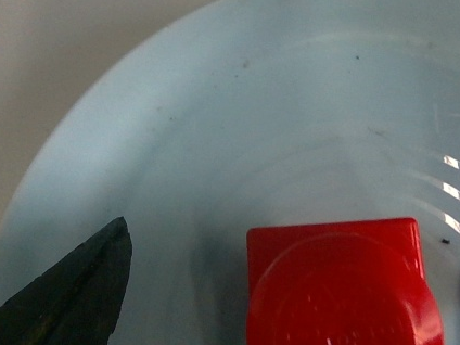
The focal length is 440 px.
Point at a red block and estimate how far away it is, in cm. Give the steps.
Pixel: (342, 306)
Edge pixels: (248, 303), (435, 303)
Span in the image = 435 - 248 = 187 px
True span ≈ 3.0 cm
Distance = focal length · true span / span in the image = 440 · 3.0 / 187 = 7.1 cm
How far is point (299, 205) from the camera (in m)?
0.116
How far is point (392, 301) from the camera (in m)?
0.068
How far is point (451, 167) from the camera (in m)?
0.115
